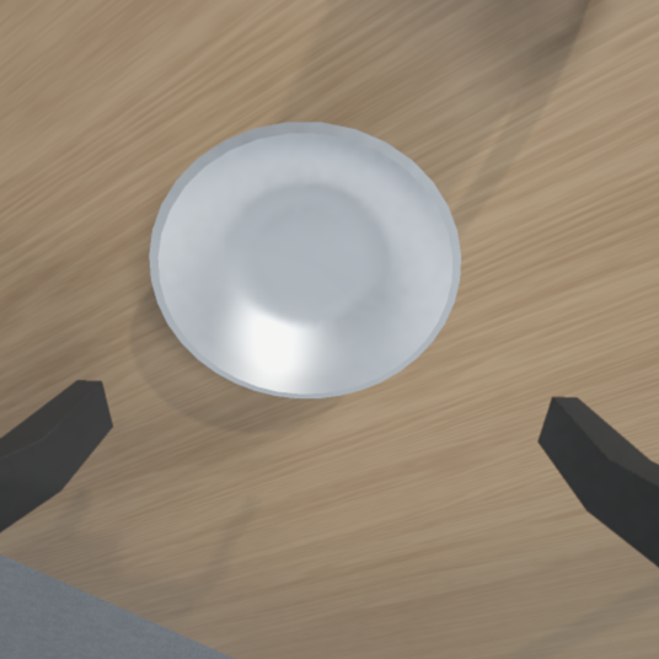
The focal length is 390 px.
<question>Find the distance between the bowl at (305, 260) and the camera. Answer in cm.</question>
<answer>16.8 cm</answer>
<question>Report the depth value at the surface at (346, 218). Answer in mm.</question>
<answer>158 mm</answer>
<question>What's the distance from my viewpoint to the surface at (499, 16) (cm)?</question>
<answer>12.5 cm</answer>
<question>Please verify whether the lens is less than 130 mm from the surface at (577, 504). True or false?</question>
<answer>false</answer>
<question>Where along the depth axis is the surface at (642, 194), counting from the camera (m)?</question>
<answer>0.161 m</answer>
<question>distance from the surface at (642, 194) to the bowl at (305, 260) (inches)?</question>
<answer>5.6 in</answer>
